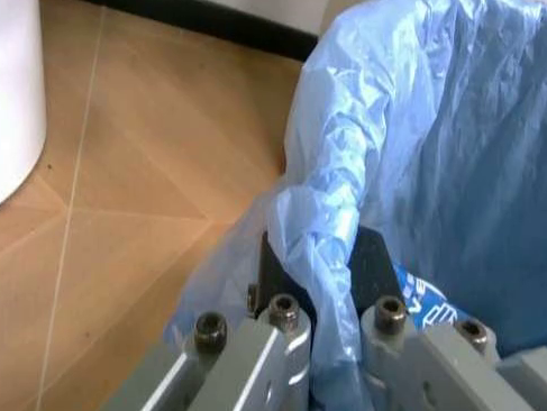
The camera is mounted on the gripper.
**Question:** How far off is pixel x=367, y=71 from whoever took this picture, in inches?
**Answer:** ~4.3 inches

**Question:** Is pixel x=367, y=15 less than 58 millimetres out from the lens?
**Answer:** nope

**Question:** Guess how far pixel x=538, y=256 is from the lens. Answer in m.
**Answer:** ~0.193 metres

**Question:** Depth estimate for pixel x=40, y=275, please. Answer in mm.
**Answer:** ~450 millimetres

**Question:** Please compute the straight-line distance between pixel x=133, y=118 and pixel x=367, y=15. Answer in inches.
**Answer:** ~23.4 inches

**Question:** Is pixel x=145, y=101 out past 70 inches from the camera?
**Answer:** nope

